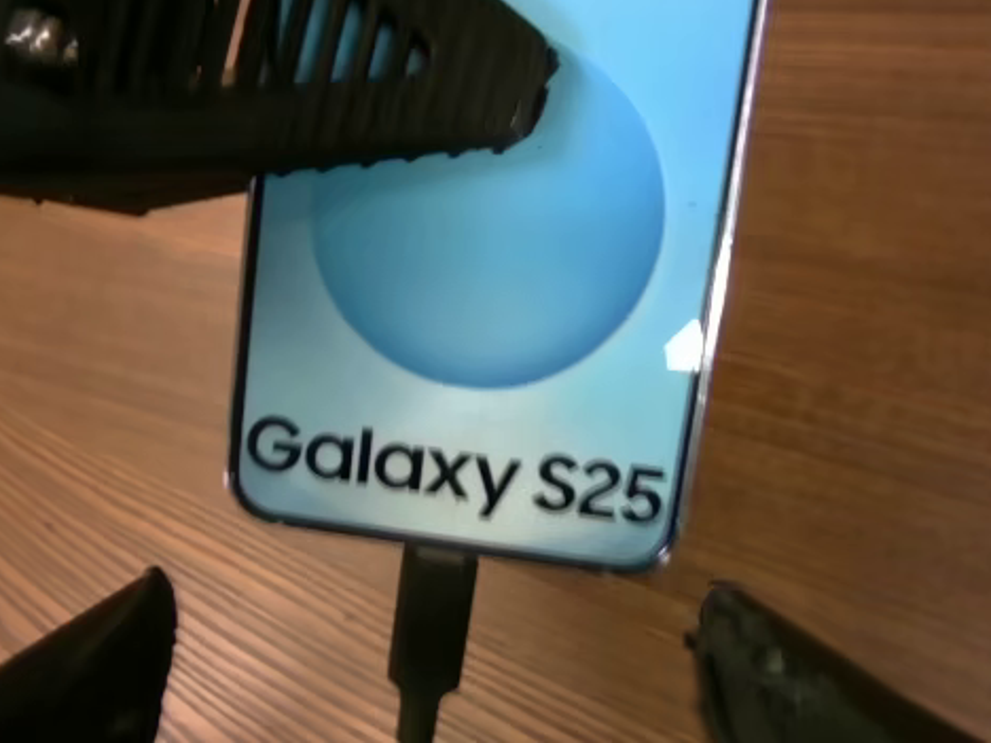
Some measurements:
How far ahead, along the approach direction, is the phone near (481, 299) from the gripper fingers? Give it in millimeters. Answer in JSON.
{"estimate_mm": 25}
